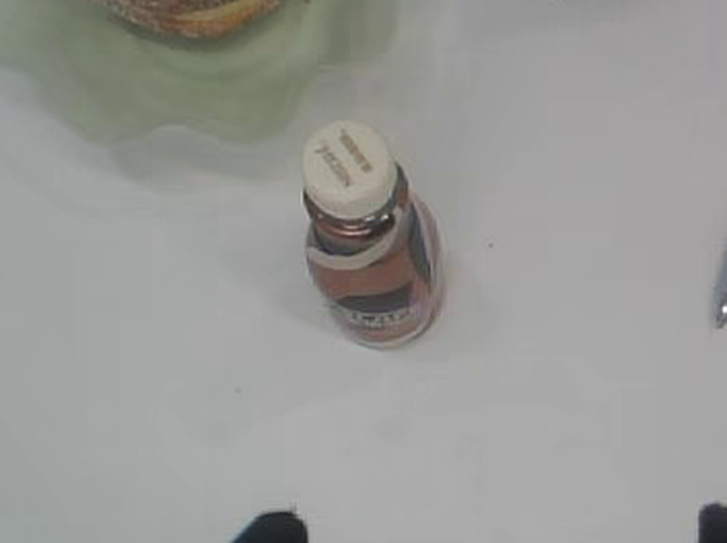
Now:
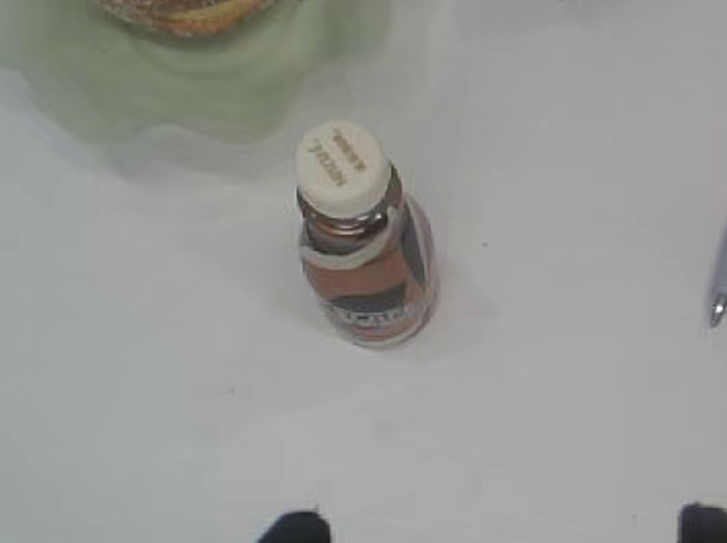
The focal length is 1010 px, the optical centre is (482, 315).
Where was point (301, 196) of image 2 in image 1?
[308, 197]
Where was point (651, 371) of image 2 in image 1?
[657, 372]
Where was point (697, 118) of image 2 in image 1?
[703, 118]
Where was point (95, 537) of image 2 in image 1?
[102, 538]
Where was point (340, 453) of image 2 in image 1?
[346, 454]
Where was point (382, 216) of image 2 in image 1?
[388, 217]
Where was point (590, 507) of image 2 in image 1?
[595, 507]
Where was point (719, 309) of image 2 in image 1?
[725, 310]
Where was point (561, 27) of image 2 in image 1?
[567, 28]
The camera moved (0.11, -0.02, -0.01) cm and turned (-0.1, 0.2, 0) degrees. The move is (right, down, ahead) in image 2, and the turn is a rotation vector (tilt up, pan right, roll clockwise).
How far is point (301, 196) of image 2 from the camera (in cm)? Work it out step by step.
Match in image 1: (308, 197)
Lens distortion: small
Without the rotation = (308, 197) rotated by (0.1, -0.2, 0) degrees = (304, 195)
Disparity in x = 304 - 301 = 3 px, too small to triangulate
Depth by eye ~ 34.8 cm
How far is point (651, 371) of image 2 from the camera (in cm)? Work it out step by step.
Match in image 1: (657, 372)
Lens distortion: small
Without the rotation = (657, 372) rotated by (0.1, -0.2, 0) degrees = (653, 370)
Disparity in x = 653 - 651 = 2 px, too small to triangulate
Depth by eye ~ 49.2 cm
